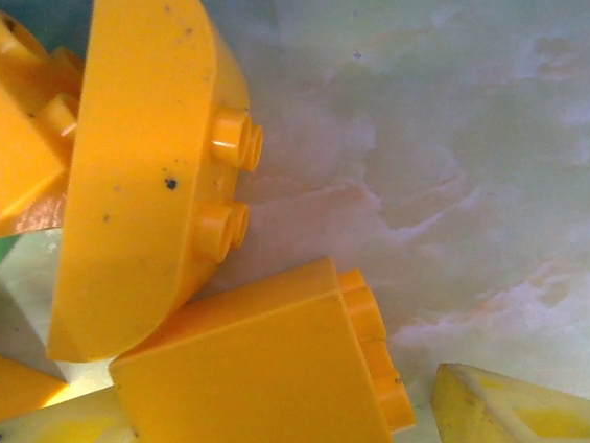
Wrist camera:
What's the camera's distance to point 380,111, in m? Format: JSON
Answer: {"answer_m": 0.088}
What depth does the camera see point 194,387 at, in m? Format: JSON
Answer: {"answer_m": 0.064}
Taking 0.2 m as the threshold, is point 413,340 beyond it from the camera? Format: JSON
Answer: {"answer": false}
depth of point 582,364
[m] Format: JSON
Answer: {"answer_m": 0.091}
Is the camera more than 0.044 m away from point 94,218? Format: JSON
Answer: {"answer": true}
Please tell me the depth of point 230,297 as seen from the camera. [m] Format: JSON
Answer: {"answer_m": 0.085}
